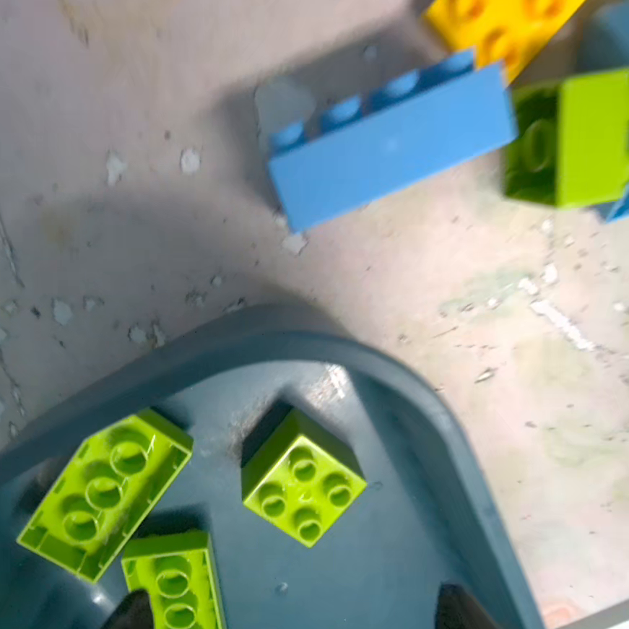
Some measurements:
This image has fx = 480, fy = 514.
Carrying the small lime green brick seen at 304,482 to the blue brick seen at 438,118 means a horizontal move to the right in the frame.
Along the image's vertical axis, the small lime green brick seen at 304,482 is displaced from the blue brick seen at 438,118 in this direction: down.
